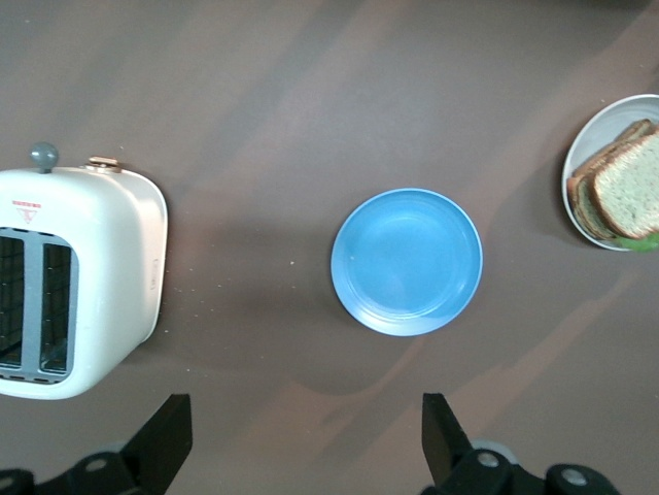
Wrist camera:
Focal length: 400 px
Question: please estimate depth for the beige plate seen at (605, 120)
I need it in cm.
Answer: The depth is 51.4 cm.

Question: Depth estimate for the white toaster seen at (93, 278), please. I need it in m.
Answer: About 0.369 m from the camera.

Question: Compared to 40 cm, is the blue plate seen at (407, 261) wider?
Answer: no

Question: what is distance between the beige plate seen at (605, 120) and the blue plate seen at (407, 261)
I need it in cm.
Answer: 31.5 cm

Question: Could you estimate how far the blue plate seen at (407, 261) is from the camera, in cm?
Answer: That's 54.4 cm.

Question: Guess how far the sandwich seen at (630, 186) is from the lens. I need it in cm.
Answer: 48.0 cm or so.

